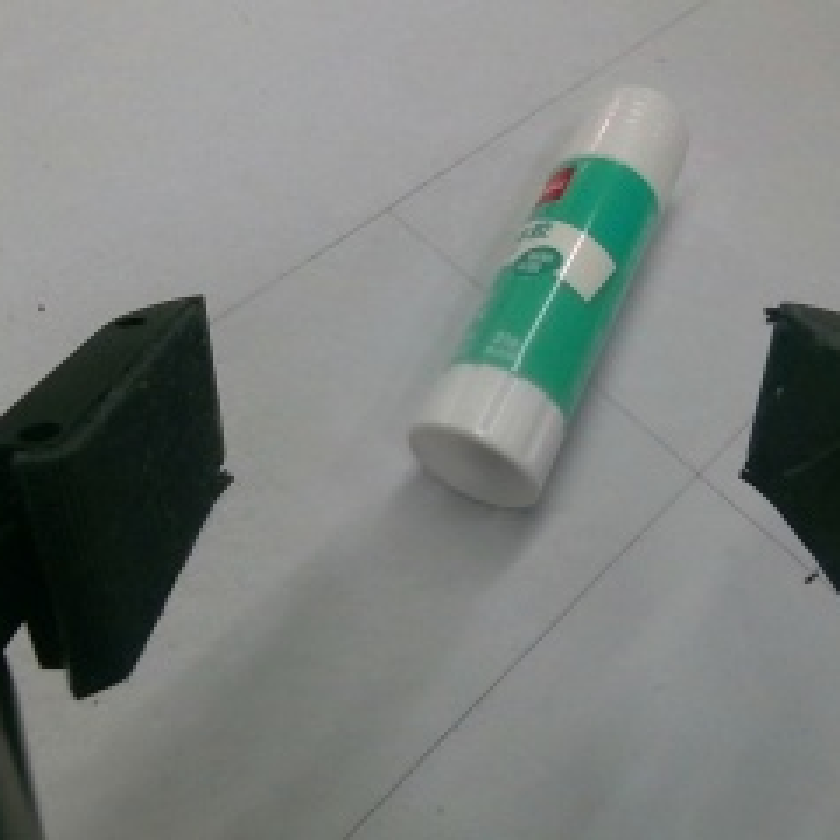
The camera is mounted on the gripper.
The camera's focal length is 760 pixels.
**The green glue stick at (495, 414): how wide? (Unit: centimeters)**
Just about 2.3 centimeters.

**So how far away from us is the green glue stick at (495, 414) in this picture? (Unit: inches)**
It's roughly 5.0 inches from the lens.

